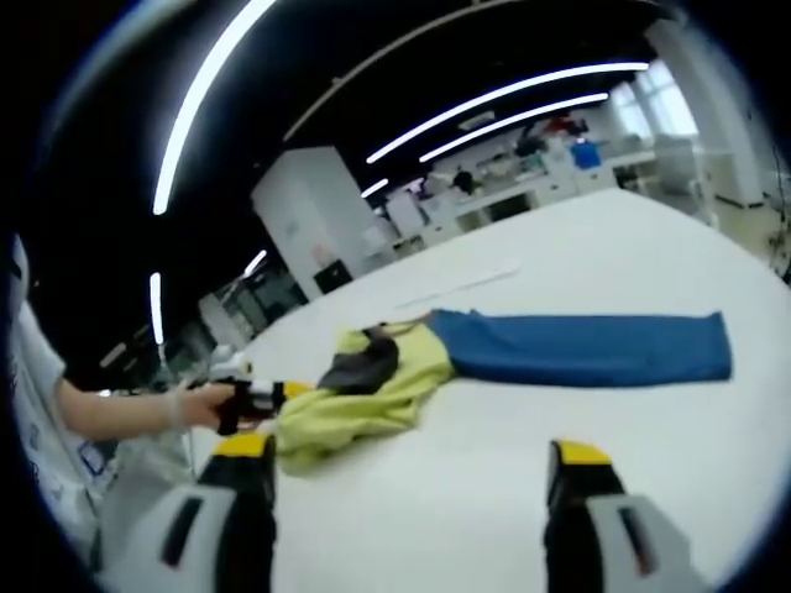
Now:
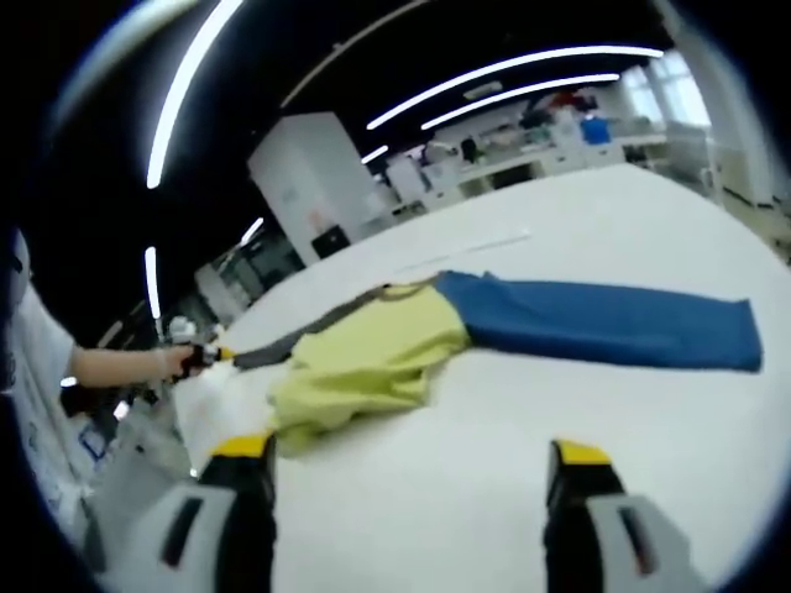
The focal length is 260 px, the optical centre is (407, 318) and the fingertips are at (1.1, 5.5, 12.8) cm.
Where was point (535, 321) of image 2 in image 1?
[514, 353]
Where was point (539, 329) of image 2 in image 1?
[517, 360]
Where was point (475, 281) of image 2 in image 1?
[461, 318]
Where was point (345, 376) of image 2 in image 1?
[345, 402]
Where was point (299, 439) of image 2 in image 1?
[305, 459]
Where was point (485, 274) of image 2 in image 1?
[471, 312]
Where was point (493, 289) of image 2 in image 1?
[477, 326]
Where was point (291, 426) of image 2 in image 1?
[297, 447]
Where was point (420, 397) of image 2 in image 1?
[411, 421]
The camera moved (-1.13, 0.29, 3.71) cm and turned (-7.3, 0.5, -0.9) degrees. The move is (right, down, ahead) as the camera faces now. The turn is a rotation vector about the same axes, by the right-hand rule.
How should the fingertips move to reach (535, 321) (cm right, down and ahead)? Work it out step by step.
Same point in image 1: (514, 353)
Lens distortion: too large to triangulate
Depth ≈ 22.7 cm
Right of the camera ≈ 12.2 cm
Down from the camera ≈ 0.4 cm
Offset = (right, down, depth) - fingertips = (12.2, 0.4, 22.7) - (1.1, 5.5, 12.8) = (11.1, -5.1, 9.9) cm
Between the fingers? no
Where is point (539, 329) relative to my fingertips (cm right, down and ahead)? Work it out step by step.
Same point in image 1: (517, 360)
Lens distortion: too large to triangulate
Depth ≈ 21.0 cm
Right of the camera ≈ 11.7 cm
Down from the camera ≈ 1.0 cm
Offset = (right, down, depth) - fingertips = (11.7, 1.0, 21.0) - (1.1, 5.5, 12.8) = (10.6, -4.5, 8.2) cm
Between the fingers? no
